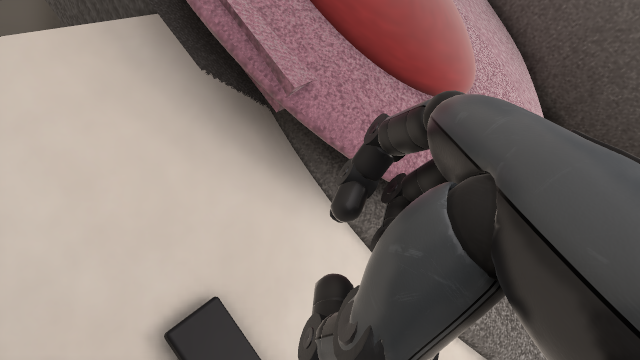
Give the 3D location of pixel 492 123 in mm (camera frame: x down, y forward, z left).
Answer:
(-14, 94, -44)

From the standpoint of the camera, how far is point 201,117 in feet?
1.615

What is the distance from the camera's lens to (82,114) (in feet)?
1.353

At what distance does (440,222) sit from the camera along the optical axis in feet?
0.275

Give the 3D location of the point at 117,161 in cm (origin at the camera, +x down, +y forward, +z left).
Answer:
(-2.0, 41.0, 22.3)

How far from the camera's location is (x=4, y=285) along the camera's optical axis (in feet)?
1.033

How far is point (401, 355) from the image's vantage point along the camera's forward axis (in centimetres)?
9.5

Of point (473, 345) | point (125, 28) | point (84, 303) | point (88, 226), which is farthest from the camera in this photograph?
point (473, 345)

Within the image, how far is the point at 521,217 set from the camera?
0.069 metres

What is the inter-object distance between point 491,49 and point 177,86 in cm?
59.6

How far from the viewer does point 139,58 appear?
0.483 m

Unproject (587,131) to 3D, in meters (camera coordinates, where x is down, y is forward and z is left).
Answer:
(-0.121, 0.927, -0.666)

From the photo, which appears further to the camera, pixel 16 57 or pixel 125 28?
pixel 125 28

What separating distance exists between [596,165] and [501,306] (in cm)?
59.3

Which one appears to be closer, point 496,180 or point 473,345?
point 496,180

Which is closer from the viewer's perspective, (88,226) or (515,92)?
(88,226)

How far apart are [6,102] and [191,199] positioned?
204 millimetres

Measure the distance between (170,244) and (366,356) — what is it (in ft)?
1.147

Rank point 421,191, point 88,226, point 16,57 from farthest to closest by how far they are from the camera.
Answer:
point 16,57 → point 88,226 → point 421,191

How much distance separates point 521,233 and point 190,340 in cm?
35.7

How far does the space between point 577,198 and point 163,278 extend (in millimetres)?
391

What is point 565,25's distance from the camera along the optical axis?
0.850 meters

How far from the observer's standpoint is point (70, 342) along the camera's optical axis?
0.321 m
